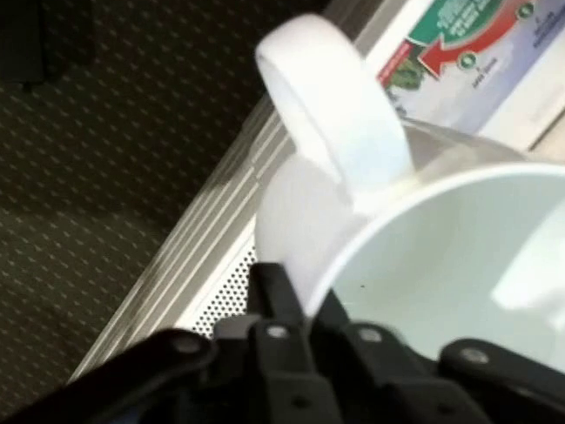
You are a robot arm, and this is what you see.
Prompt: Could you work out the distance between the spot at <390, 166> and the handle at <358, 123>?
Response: 1.2 cm

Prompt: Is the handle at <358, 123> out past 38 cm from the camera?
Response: no

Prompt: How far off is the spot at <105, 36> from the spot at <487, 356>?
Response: 99.7 cm

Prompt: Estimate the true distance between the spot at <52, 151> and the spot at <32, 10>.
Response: 23.3 cm

